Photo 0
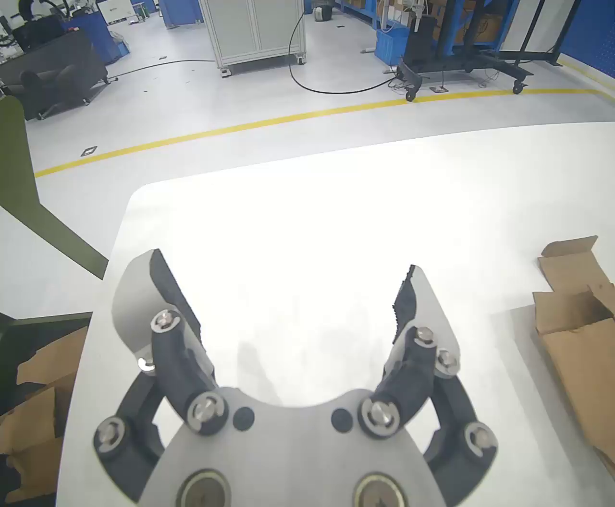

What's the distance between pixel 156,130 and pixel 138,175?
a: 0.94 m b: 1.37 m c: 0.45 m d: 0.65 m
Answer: d
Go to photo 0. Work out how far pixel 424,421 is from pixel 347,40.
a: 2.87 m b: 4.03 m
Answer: b
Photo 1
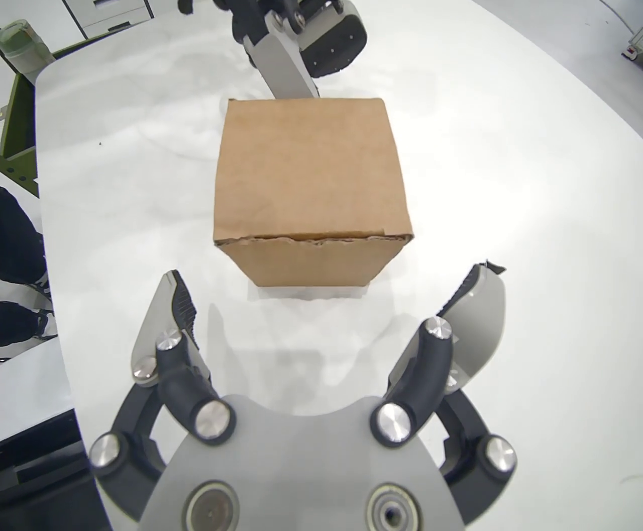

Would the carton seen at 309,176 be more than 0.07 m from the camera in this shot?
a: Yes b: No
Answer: a
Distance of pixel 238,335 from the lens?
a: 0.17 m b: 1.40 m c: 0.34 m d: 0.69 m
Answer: a
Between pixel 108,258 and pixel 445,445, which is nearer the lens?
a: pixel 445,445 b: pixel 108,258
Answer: a
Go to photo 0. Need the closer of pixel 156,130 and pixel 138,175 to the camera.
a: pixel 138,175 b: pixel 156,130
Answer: a
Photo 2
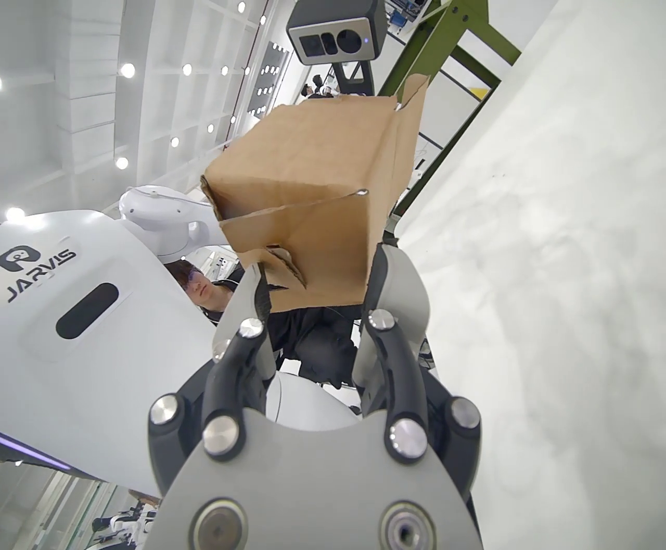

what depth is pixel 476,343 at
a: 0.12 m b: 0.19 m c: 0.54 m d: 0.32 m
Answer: d
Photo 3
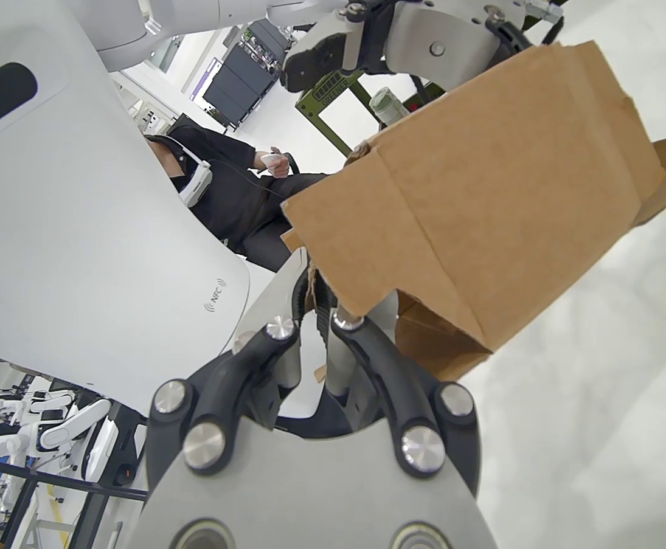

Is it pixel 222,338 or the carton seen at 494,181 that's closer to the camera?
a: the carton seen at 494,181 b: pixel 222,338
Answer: a
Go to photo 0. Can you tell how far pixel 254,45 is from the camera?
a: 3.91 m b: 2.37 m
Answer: b
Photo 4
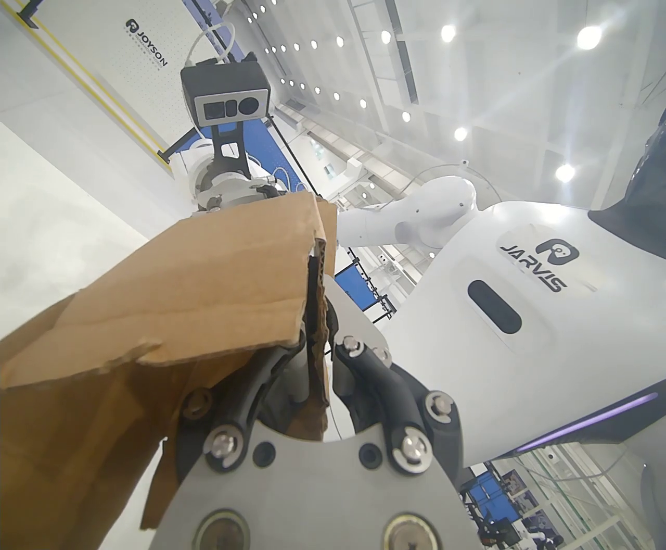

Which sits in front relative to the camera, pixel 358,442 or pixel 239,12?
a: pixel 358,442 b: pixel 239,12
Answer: a
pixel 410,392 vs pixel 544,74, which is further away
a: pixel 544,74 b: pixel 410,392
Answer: a
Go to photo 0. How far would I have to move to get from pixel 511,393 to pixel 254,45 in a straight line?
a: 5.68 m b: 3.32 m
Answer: b
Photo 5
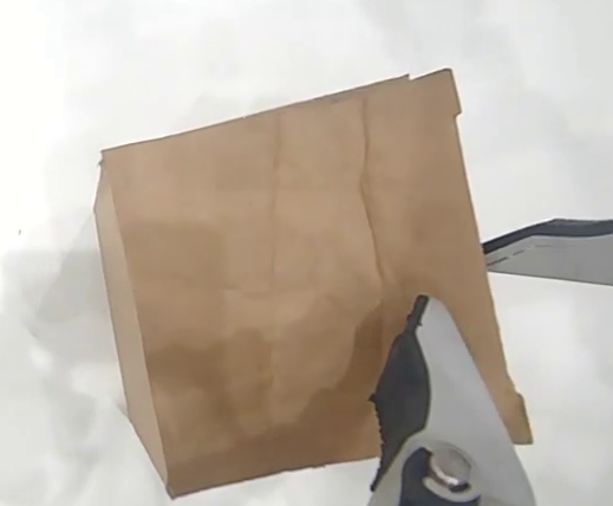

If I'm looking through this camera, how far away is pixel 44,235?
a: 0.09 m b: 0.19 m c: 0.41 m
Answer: b
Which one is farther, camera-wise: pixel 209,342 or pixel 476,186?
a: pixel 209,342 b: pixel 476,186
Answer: b
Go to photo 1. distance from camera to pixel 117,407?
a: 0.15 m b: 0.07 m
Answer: a
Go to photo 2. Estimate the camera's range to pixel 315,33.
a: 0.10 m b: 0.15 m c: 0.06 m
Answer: b
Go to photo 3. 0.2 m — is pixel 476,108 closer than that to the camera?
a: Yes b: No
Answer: a
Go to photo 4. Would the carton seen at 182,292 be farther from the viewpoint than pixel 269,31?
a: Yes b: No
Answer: b
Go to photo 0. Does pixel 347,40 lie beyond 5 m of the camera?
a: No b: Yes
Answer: a
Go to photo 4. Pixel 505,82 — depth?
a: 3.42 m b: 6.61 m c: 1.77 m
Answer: a
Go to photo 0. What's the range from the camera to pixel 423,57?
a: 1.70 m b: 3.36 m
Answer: a
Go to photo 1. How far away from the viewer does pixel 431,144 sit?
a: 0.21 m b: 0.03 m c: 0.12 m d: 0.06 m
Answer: a
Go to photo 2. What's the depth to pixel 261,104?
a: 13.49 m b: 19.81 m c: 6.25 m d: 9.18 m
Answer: c
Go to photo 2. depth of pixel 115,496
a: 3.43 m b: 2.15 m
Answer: a
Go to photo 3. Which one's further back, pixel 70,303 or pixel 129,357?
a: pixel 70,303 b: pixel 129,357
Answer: b
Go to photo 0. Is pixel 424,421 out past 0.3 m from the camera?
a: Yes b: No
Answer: b
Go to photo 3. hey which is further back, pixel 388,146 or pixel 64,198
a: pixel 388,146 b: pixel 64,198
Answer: b
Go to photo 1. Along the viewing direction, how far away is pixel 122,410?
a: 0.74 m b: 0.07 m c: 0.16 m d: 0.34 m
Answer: b
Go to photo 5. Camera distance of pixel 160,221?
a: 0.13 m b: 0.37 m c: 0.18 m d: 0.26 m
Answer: a
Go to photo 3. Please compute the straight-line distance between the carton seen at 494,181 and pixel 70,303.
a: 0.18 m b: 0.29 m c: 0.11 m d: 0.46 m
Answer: b
